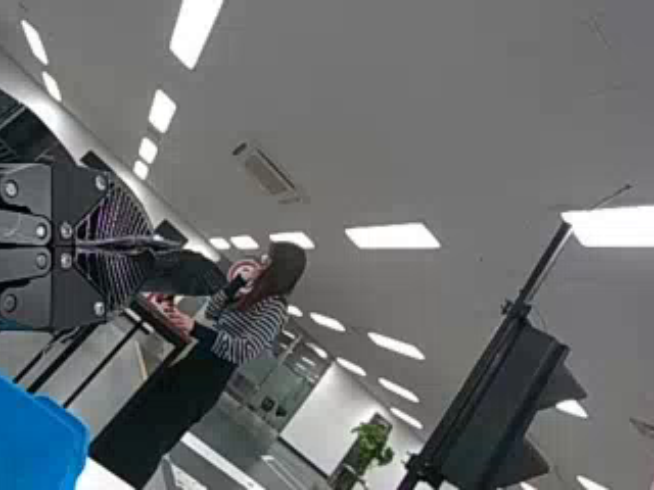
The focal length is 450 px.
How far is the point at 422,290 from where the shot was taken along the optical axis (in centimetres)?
446.4

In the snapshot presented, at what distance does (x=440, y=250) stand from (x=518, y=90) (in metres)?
1.701

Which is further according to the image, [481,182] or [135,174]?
[135,174]

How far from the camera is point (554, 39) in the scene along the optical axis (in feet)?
6.256

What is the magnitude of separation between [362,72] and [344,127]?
1.844 ft

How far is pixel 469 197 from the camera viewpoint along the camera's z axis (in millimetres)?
3010

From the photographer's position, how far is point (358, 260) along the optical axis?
4805 millimetres

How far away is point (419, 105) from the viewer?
263.2cm

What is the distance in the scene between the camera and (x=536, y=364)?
6.022 ft

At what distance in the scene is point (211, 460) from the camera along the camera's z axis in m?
4.599

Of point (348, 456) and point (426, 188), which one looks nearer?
point (426, 188)

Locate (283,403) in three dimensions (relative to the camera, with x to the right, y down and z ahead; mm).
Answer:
(-694, 2464, 6857)

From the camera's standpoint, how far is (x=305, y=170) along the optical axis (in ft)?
13.235

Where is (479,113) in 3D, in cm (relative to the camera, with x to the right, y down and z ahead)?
(80.6, -70.5, 242.8)

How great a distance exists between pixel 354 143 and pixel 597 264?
173.1 centimetres

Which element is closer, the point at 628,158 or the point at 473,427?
the point at 473,427

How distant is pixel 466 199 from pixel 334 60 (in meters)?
1.254
